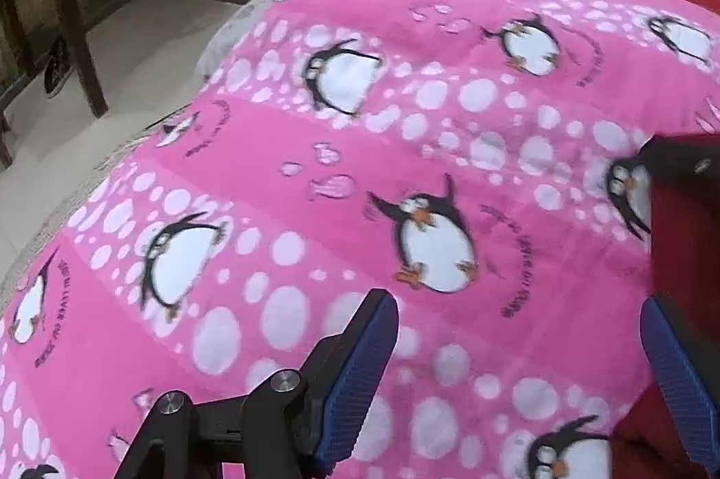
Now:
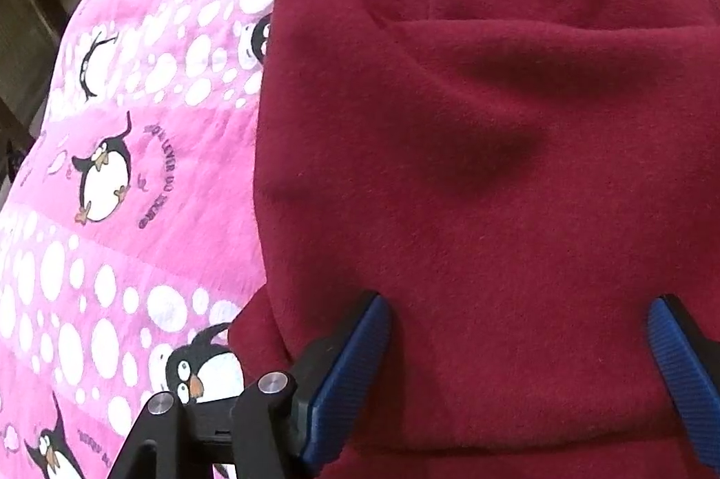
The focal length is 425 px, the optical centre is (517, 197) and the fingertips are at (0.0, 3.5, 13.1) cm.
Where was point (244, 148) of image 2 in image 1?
[604, 271]
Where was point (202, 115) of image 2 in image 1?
[559, 225]
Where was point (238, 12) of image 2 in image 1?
[589, 139]
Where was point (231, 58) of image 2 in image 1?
[575, 177]
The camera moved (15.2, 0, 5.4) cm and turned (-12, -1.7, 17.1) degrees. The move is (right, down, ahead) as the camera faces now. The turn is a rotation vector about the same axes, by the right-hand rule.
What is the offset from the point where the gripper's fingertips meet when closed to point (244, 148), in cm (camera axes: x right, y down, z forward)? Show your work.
In image 1: (604, 271)
Lens distortion: too large to triangulate
Depth by eye ≈ 13.6 cm
Right of the camera ≈ -10.3 cm
Down from the camera ≈ -1.8 cm
From the fingertips = (right, down, depth) − fingertips = (-10.3, -1.8, 13.6) − (0.0, 3.5, 13.1) = (-10.3, -5.3, 0.5) cm
Would the fingertips close on that exact spot? no
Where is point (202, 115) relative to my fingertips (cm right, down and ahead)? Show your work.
In image 1: (559, 225)
Lens distortion: too large to triangulate
Depth by eye ≈ 13.9 cm
Right of the camera ≈ -13.1 cm
Down from the camera ≈ -3.4 cm
From the fingertips = (right, down, depth) − fingertips = (-13.1, -3.4, 13.9) − (0.0, 3.5, 13.1) = (-13.1, -6.9, 0.8) cm
Would the fingertips close on that exact spot? no
